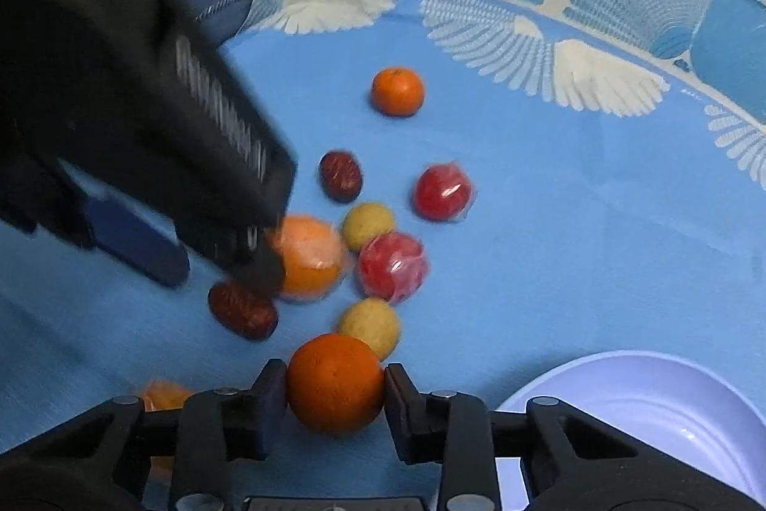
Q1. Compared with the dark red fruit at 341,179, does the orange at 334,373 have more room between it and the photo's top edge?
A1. yes

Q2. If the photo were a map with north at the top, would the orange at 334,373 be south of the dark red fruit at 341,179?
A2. yes

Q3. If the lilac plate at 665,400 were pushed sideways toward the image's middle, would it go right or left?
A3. left

